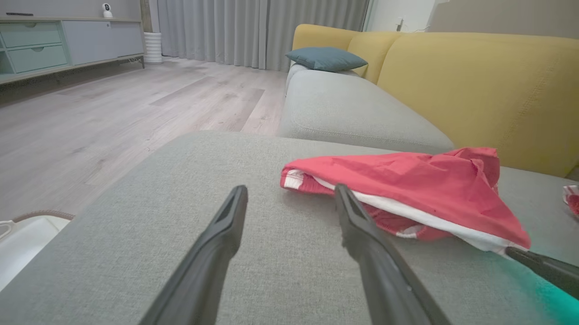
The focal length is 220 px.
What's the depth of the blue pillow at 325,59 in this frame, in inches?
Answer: 62.7 inches.
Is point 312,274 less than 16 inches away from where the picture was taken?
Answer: Yes.
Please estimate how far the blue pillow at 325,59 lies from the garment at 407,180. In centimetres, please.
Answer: Close to 155.3 centimetres.
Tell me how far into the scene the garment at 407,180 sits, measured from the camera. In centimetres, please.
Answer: Somewhere near 28.7 centimetres.
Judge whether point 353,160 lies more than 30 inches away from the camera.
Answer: No.
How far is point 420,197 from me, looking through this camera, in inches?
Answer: Approximately 9.9 inches.
